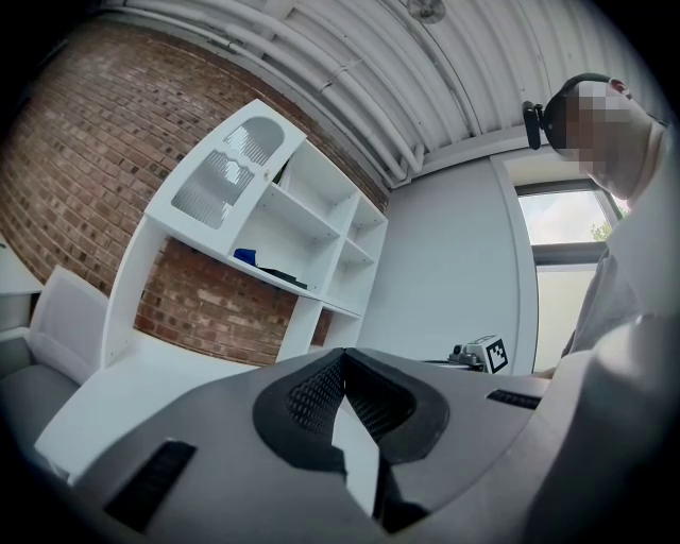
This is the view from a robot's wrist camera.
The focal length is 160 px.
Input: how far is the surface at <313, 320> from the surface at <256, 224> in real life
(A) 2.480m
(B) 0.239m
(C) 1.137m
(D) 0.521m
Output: (D) 0.521m
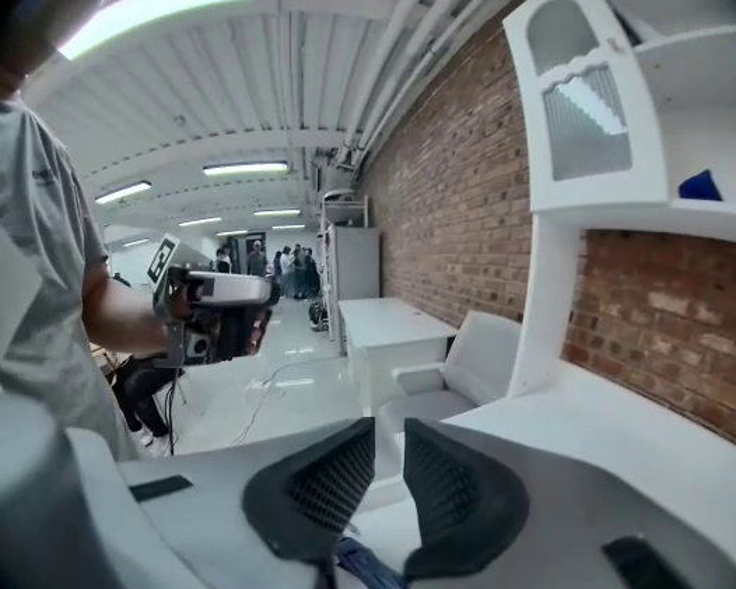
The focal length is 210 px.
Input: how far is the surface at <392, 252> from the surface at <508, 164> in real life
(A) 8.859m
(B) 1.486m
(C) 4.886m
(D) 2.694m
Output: (B) 1.486m
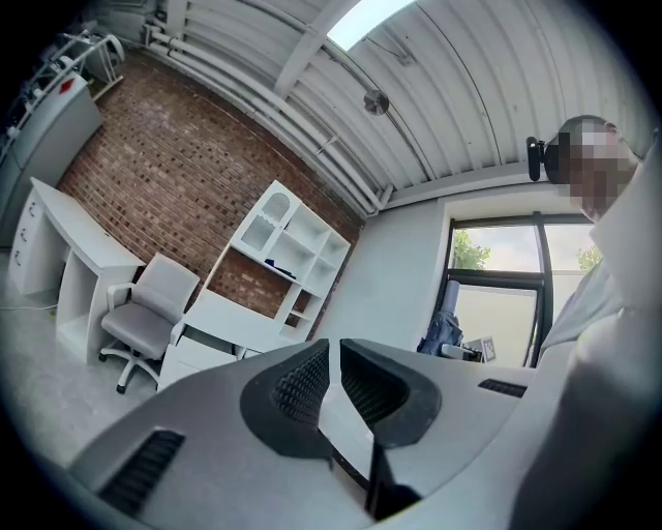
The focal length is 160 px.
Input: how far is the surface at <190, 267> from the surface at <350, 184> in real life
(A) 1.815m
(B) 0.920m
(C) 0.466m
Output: (A) 1.815m
